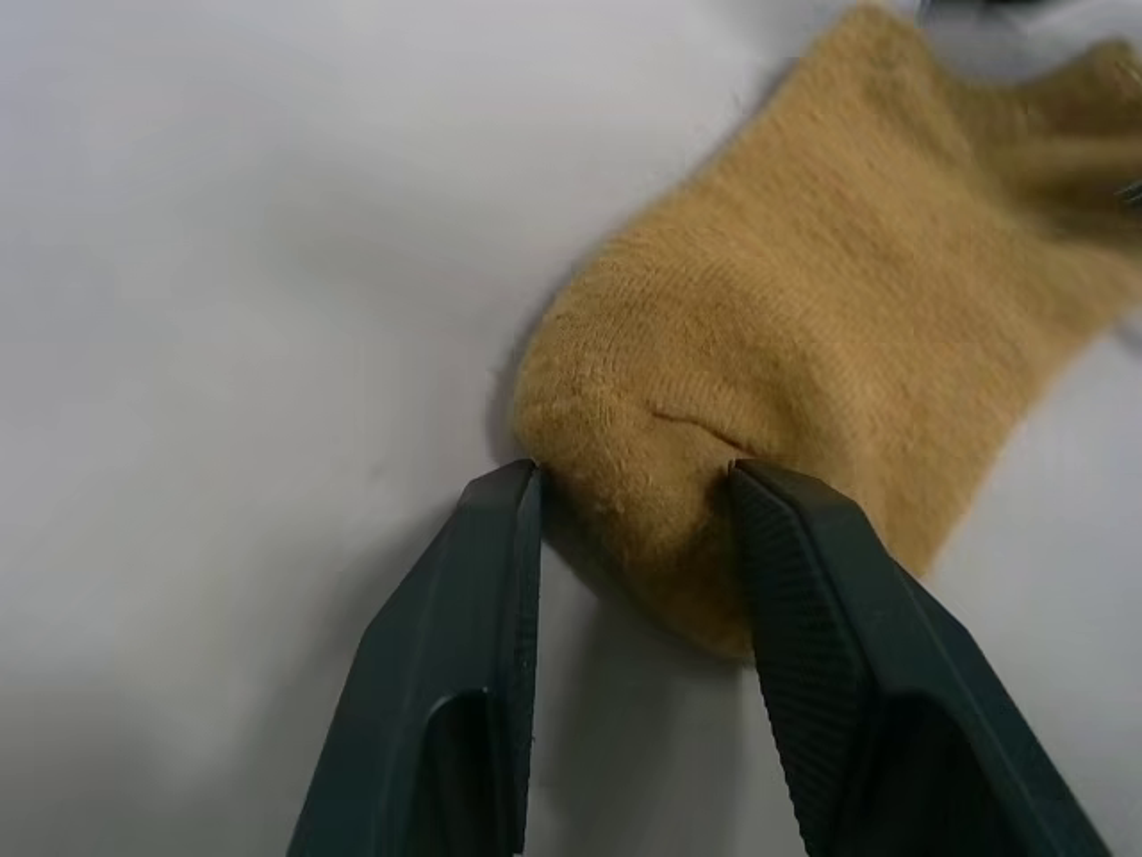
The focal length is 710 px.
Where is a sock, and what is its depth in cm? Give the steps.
Position in the image: (846, 307)
Endpoints: (721, 154), (999, 446)
Size in pixels = sqrt((999 - 721)^2 + (446 - 154)^2) = 403 px
Actual size: about 7.3 cm
Depth = focal length * actual size / size in pixels = 710 * 7.3 / 403 = 12.9 cm
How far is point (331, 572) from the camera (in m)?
0.096
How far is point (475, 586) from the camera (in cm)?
7.1
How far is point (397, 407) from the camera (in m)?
0.107
